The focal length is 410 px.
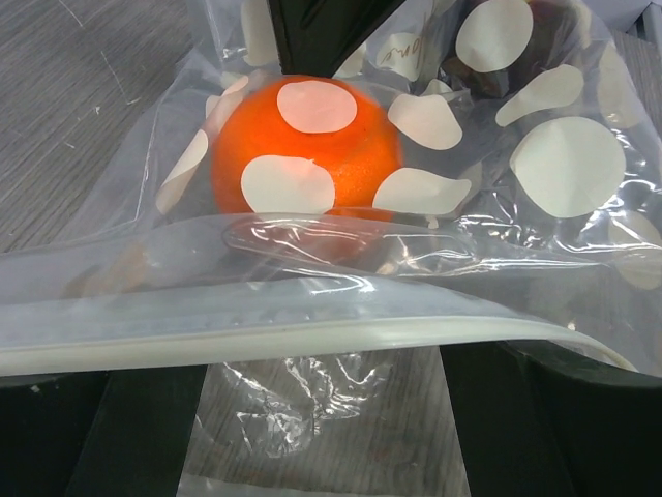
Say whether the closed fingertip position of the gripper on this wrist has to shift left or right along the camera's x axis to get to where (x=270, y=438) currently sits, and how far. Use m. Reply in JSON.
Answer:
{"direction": "left", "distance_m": 0.019}

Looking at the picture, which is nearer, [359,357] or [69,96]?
[359,357]

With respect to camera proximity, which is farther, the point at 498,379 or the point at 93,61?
the point at 93,61

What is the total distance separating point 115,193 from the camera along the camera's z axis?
182mm

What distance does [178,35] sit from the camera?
0.24m

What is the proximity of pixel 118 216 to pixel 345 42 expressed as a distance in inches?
4.79

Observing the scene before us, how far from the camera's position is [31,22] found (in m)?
0.23

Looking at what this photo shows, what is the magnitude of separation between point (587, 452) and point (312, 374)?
10.7 cm

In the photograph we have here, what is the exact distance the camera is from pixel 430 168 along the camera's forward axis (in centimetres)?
13.4

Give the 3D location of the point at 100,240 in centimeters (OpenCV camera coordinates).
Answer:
(-9.6, -0.4, 16.8)

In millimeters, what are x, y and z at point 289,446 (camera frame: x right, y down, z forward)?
(-15, 70, 144)

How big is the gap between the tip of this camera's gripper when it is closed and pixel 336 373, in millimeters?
34

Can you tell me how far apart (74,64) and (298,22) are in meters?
0.14

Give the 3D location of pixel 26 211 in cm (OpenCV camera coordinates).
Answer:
(-12.9, -1.6, 17.0)

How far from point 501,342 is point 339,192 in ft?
0.21

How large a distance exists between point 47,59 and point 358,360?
8.84 inches

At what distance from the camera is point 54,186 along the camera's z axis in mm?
178

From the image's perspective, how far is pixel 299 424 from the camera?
148 mm

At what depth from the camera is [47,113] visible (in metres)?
0.20

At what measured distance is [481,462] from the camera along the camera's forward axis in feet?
0.34

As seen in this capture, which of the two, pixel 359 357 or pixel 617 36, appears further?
pixel 617 36

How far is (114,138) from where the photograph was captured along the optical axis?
0.20 m

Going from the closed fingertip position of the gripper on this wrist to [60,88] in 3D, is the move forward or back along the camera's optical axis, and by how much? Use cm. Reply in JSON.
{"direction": "forward", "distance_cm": 5.7}

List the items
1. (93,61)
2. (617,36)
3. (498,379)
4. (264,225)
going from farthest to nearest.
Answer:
(617,36), (93,61), (264,225), (498,379)

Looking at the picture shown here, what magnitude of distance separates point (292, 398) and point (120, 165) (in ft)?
0.44

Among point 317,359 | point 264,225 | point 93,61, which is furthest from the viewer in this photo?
point 93,61

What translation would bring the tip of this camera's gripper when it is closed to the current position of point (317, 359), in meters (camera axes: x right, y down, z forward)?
(-0.003, 0.027, 0.012)
